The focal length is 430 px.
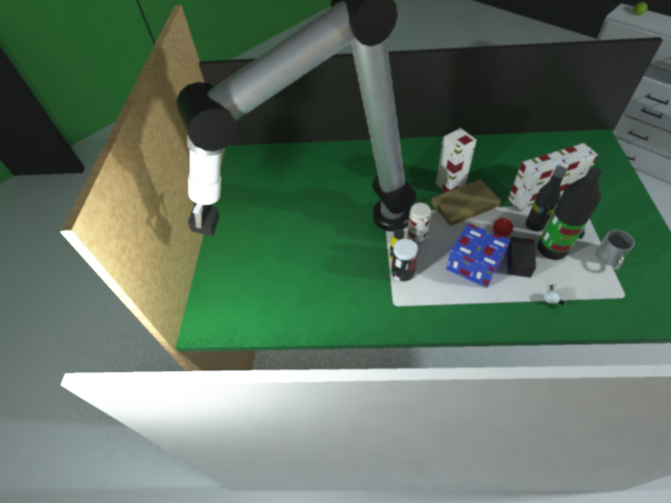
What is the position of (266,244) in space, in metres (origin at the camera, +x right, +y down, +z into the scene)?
(-0.221, -0.023, 1.391)

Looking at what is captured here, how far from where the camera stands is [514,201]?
1415 millimetres

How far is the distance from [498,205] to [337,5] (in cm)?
84.5

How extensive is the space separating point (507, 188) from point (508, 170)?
9.3 centimetres

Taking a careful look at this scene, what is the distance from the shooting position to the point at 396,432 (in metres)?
1.00

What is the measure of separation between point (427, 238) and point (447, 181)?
8.69 inches

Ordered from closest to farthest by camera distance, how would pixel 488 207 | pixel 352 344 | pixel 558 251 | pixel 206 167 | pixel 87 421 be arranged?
pixel 206 167
pixel 352 344
pixel 558 251
pixel 488 207
pixel 87 421

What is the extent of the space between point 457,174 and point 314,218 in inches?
19.24

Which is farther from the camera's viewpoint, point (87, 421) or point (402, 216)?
point (87, 421)

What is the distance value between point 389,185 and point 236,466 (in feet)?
3.16

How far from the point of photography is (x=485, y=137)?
1636mm

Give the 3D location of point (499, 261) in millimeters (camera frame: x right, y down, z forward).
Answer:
(445, 26, 1177)

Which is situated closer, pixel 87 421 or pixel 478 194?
pixel 478 194

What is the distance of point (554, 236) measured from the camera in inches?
47.96

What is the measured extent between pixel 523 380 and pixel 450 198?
799 millimetres

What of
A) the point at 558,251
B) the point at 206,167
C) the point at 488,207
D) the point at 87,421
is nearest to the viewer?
the point at 206,167

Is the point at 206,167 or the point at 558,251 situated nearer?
the point at 206,167

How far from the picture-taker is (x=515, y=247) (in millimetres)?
1254

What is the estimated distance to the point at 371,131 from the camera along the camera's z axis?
1098 millimetres

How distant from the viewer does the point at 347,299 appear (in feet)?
4.10

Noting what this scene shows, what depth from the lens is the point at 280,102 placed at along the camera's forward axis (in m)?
1.55

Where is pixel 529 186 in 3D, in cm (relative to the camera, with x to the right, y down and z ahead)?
(59.1, -19.6, 131.5)

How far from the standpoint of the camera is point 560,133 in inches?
63.98
